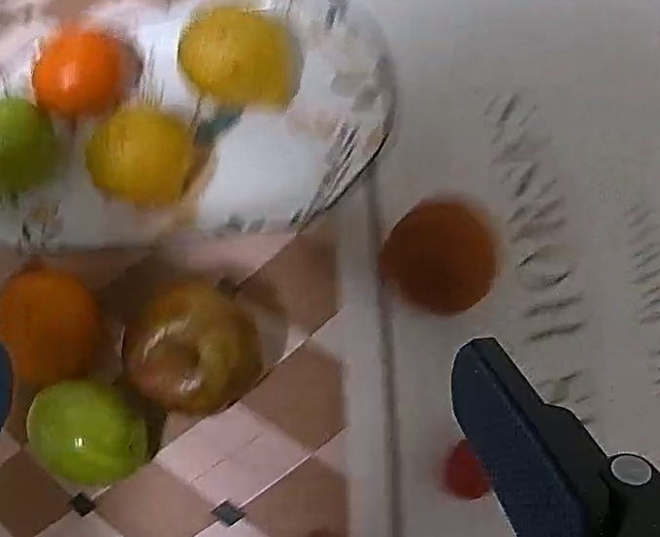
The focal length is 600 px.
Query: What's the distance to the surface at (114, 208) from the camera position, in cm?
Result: Approx. 33.0 cm
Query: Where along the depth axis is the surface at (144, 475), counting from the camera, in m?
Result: Approx. 0.295 m
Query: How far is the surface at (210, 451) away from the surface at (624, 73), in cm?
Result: Approx. 32.3 cm
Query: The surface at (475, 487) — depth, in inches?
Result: Approx. 10.1 in
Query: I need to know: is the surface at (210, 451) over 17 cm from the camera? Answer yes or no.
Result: Yes
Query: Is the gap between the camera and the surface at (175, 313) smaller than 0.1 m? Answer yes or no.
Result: No
